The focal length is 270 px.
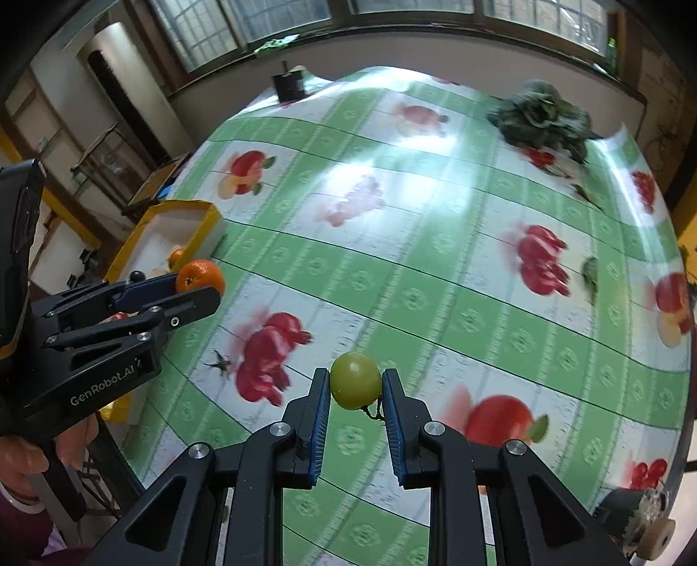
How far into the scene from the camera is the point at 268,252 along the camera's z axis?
0.294m

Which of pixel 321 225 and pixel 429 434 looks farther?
pixel 321 225

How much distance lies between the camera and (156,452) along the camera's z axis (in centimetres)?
19.5

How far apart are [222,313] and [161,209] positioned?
24.5cm

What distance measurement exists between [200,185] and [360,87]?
1.047ft

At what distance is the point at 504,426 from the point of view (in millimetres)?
158

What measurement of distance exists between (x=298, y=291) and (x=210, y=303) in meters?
0.114

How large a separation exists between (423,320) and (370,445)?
109mm

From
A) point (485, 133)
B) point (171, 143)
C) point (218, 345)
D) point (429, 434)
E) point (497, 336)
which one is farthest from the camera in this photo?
point (171, 143)

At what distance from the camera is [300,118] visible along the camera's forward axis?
373 mm

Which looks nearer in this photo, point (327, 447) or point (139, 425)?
point (327, 447)

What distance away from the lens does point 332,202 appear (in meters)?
0.312

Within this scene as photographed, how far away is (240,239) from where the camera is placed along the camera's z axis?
0.319 metres

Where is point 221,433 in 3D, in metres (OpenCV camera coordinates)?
(-0.117, 0.133, 0.198)

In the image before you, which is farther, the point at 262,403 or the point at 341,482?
the point at 262,403

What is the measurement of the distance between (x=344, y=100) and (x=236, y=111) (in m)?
1.417

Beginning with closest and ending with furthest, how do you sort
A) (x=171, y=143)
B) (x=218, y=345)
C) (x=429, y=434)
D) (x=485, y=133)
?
(x=429, y=434) → (x=218, y=345) → (x=485, y=133) → (x=171, y=143)

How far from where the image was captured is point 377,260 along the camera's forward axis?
0.836ft

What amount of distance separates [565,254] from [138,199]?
182.7 cm

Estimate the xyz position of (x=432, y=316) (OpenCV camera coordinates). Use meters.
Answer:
(0.070, 0.027, 0.217)

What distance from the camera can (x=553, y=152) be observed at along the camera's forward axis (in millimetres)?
302

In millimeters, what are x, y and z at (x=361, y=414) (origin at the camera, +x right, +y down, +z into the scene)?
(10, 100, 188)

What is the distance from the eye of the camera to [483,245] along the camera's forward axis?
24.1 centimetres
